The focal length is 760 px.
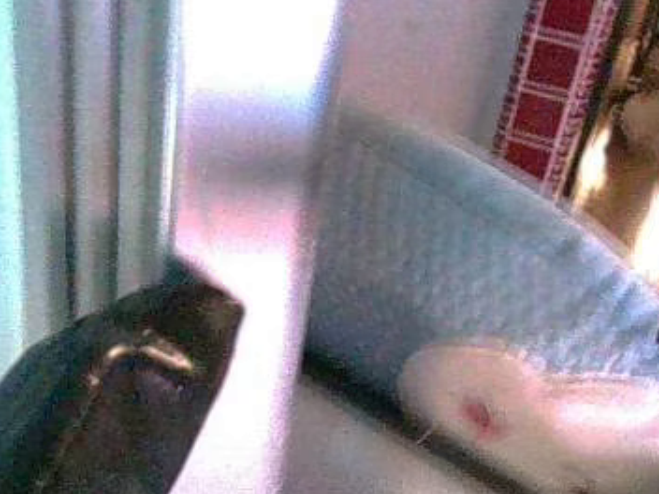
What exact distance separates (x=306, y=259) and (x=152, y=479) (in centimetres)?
4.3

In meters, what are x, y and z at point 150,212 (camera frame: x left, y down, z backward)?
(0.022, -0.004, -0.096)

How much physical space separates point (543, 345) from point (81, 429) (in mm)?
205

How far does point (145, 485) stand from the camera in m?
0.080

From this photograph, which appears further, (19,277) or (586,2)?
(586,2)

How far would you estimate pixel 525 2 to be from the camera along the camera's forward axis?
72.2 centimetres

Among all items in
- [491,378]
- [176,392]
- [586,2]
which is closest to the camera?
[176,392]

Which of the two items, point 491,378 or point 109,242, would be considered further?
point 491,378

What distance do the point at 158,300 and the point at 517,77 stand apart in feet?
2.309

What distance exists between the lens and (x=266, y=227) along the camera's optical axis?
10.5 cm

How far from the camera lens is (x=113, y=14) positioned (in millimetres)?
86

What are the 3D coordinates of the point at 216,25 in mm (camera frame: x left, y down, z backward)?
(13, -25, -88)

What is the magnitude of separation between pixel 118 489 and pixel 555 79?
0.708 m

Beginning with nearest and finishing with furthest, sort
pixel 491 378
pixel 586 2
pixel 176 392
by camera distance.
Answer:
1. pixel 176 392
2. pixel 491 378
3. pixel 586 2

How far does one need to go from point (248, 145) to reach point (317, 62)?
1.4 cm

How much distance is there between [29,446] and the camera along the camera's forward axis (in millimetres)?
63

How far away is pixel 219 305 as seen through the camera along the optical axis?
0.091m

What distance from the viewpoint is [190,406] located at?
0.283 feet

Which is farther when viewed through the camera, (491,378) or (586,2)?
(586,2)

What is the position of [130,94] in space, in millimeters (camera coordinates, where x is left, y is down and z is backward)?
(23, -18, -90)

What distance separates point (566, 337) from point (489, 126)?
568mm

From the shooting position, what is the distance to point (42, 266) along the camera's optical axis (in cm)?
10.0

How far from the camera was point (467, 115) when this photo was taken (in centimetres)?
79.0
